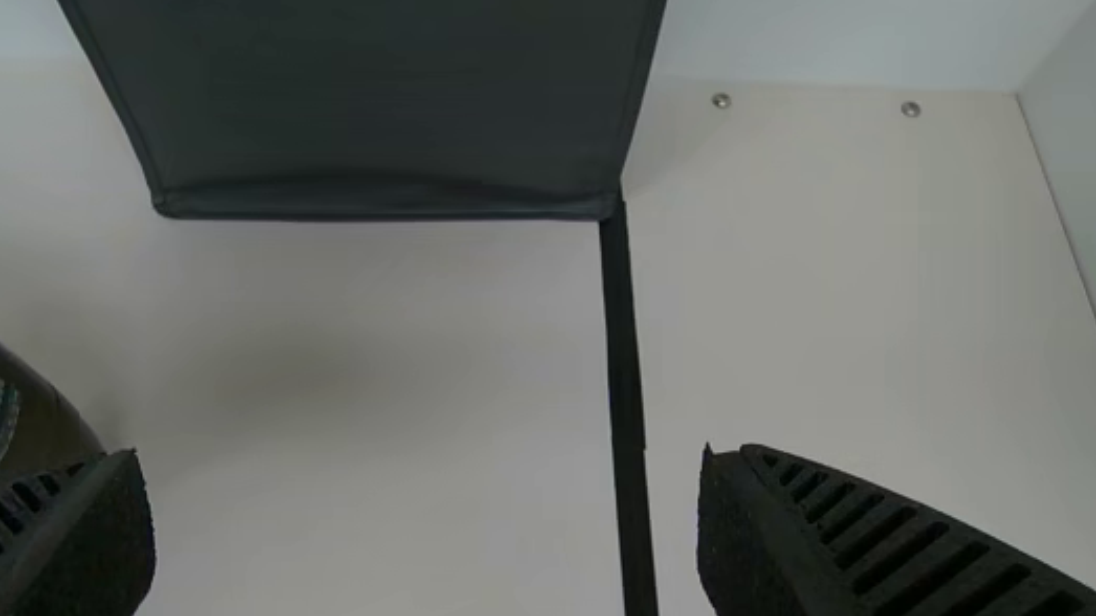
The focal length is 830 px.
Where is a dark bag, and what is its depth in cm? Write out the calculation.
Position in the image: (302, 68)
Edge pixels: (95, 68), (648, 68)
Size in pixels = 648 − 95 = 553 px
Physical size ≈ 28.9 cm
Distance from the camera = focal length × physical size ÷ size in pixels = 830 × 28.9 ÷ 553 = 43.4 cm
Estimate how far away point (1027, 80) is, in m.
0.590
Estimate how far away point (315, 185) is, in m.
0.503
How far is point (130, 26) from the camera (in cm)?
39.8
